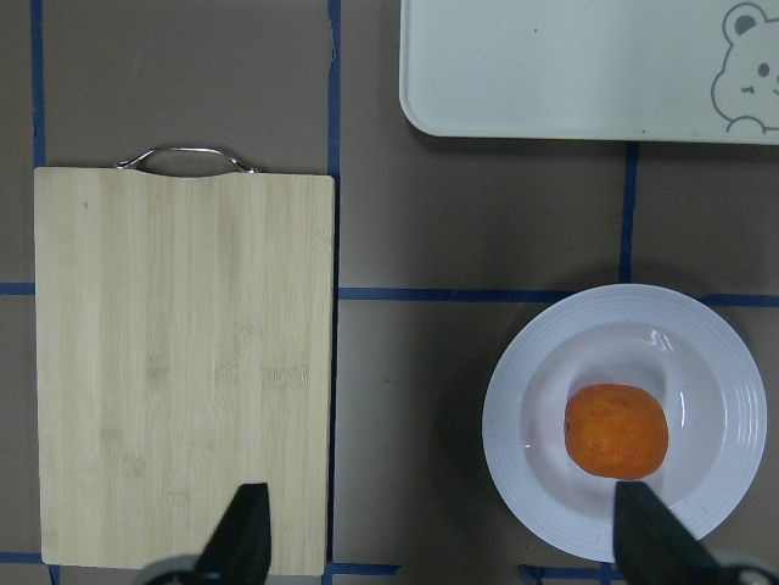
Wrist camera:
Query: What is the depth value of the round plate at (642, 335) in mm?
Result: roughly 454 mm
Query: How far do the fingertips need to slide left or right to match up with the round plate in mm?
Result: 188 mm to the right
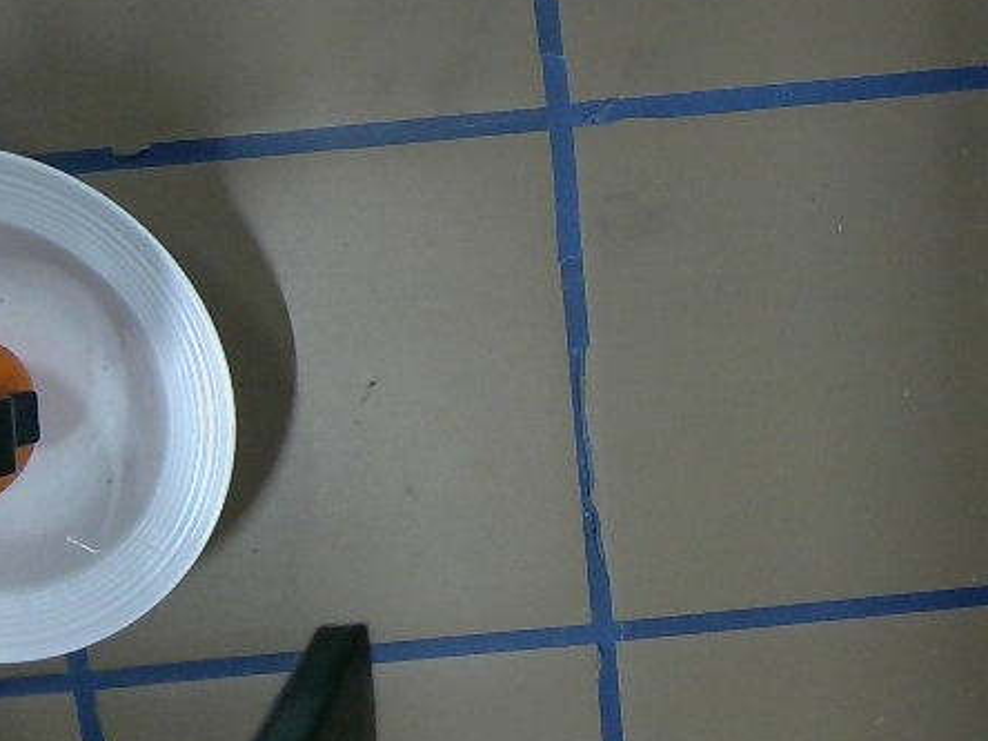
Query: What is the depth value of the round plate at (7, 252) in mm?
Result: roughly 431 mm
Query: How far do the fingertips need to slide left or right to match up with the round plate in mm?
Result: 263 mm to the left
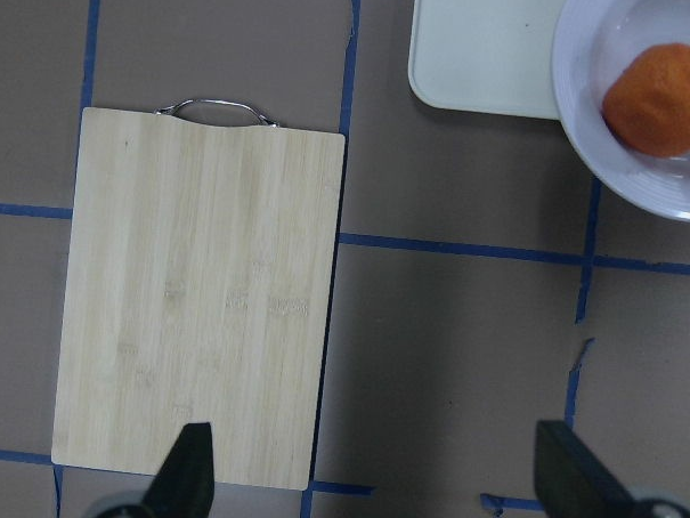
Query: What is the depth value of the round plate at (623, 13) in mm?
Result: roughly 410 mm
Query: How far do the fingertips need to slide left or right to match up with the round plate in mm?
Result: 218 mm to the right
